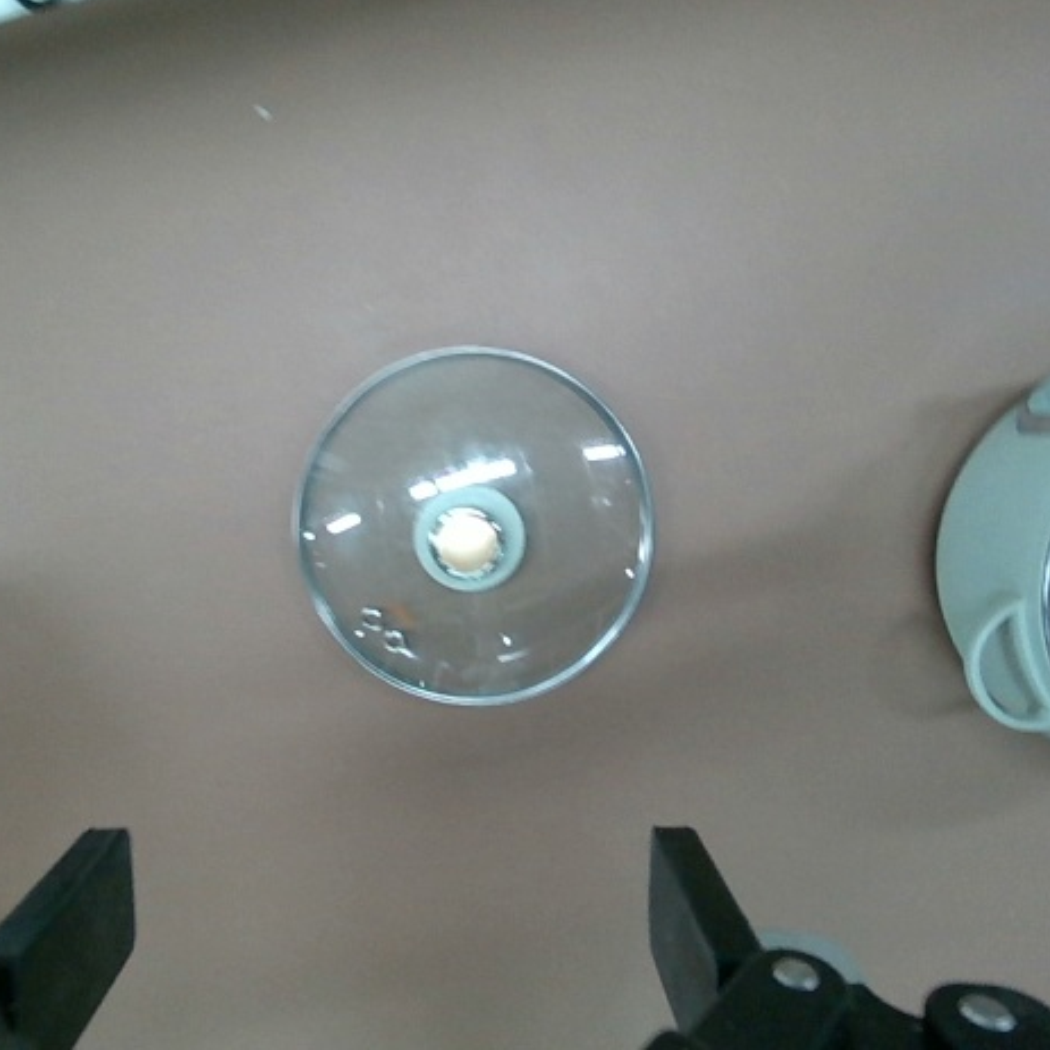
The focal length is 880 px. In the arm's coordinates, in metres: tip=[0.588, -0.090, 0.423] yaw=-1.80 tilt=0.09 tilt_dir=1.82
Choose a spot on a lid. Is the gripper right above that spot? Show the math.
Lid: pixel (475, 525)
Where the gripper would land: (482, 531)
Offset right in the image ~ -0.005 m
Offset up in the image ~ 0.004 m
Image right, in the arm's axes = (cos(yaw), sin(yaw)) = (cos(-1.80), sin(-1.80)) = (-0.227, -0.974)
Image up, in the arm's axes = (-sin(yaw), cos(yaw)) = (0.974, -0.227)
Move = offset right * image right + offset up * image up = -0.005 * (-0.227, -0.974) + 0.004 * (0.974, -0.227) = (0.005, 0.004) m
Goal = tip + move = (0.588, -0.090) + (0.005, 0.004) = (0.593, -0.086) m
Length of the move = sqrt(0.005**2 + 0.004**2) = 0.006 m
Lined up (within 0.02 m)? 0.006 < 0.02, so yes
